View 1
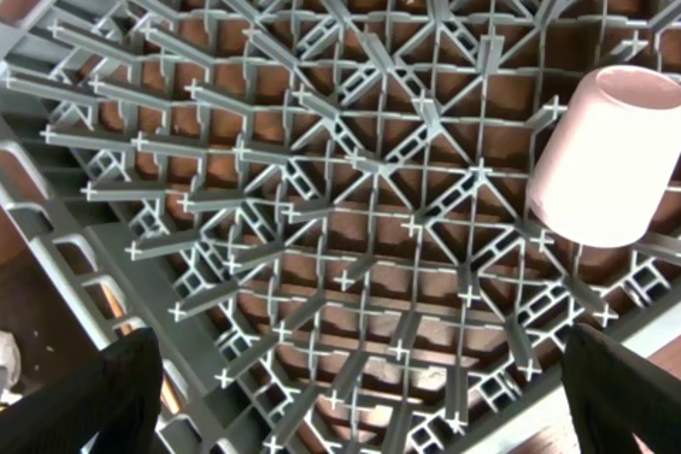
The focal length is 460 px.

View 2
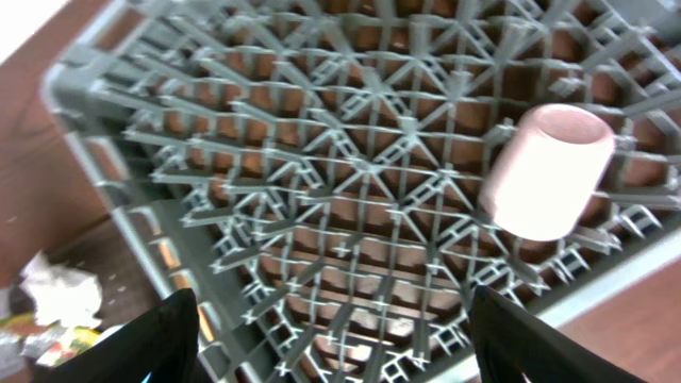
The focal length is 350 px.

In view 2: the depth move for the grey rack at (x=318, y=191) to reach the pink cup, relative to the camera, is closer
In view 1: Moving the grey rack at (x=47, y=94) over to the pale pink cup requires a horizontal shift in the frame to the right.
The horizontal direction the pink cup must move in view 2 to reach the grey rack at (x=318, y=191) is left.
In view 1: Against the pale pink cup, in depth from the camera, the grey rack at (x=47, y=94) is farther.
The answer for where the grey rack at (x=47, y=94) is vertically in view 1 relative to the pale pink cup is up.
